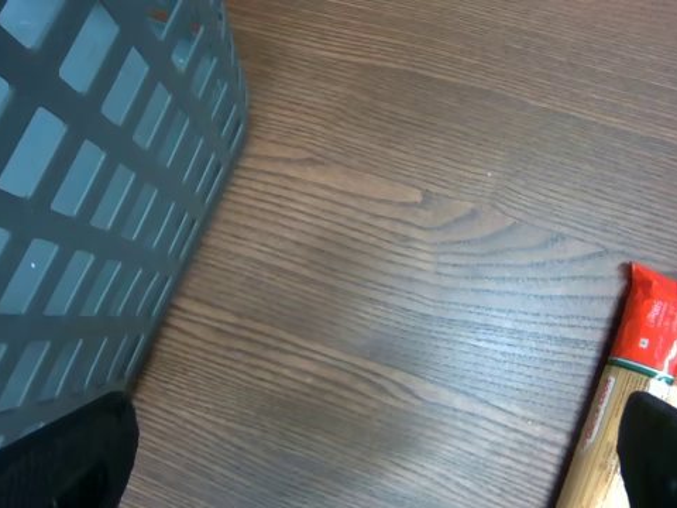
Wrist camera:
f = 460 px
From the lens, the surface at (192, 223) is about 0.28 m away.
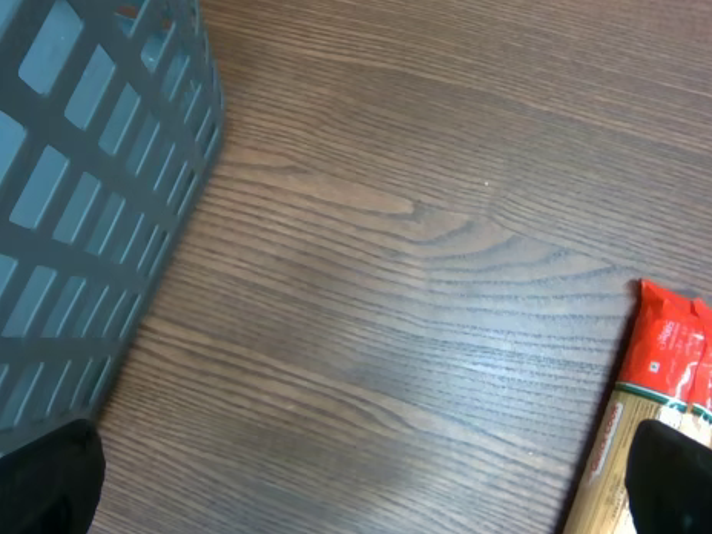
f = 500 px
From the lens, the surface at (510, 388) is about 0.30 m away.
